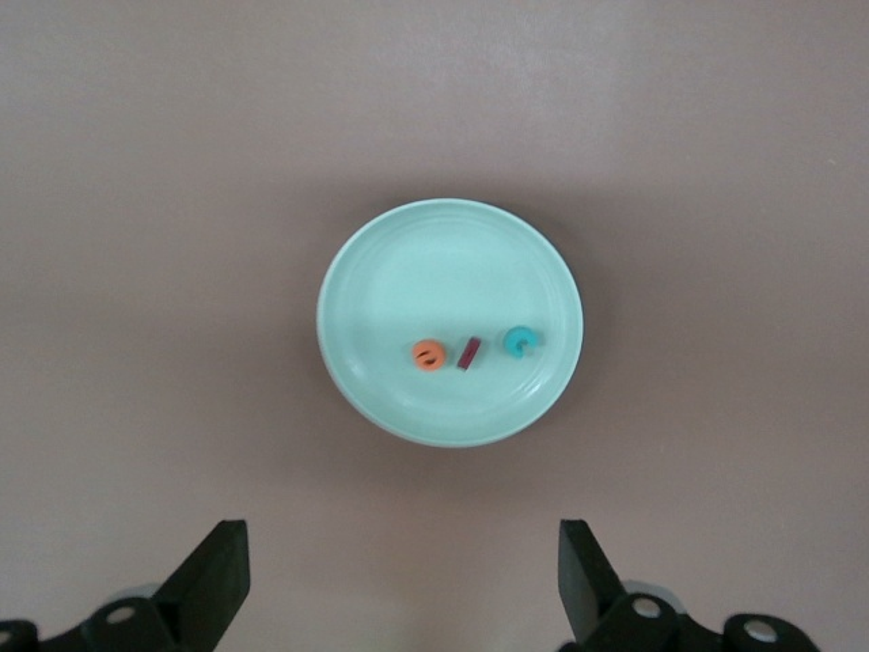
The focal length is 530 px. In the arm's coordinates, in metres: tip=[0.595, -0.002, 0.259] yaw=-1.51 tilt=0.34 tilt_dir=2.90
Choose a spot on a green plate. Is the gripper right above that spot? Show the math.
Green plate: at (444, 270)
Spot straight below the gripper: (459, 277)
Offset right in the image: about -0.011 m
Offset up in the image: about 0.005 m
Image right, in the arm's axes = (cos(yaw), sin(yaw)) = (cos(-1.51), sin(-1.51)) = (0.061, -0.998)
Image up, in the arm's axes = (-sin(yaw), cos(yaw)) = (0.998, 0.061)
Move = offset right * image right + offset up * image up = -0.011 * (0.061, -0.998) + 0.005 * (0.998, 0.061) = (0.004, 0.011) m
New position = tip + move = (0.595, -0.002) + (0.004, 0.011) = (0.599, 0.009) m
Distance to move = sqrt(0.004^2 + 0.011^2) = 0.012 m
Lined up (within 0.02 m)? 0.012 < 0.02, so yes
